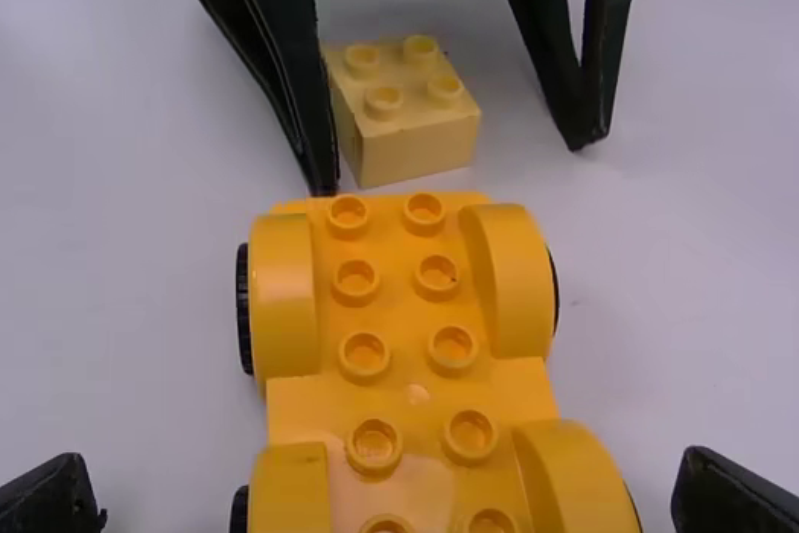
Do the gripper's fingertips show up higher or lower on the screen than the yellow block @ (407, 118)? lower
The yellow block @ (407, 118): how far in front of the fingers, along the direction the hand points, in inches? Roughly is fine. 3
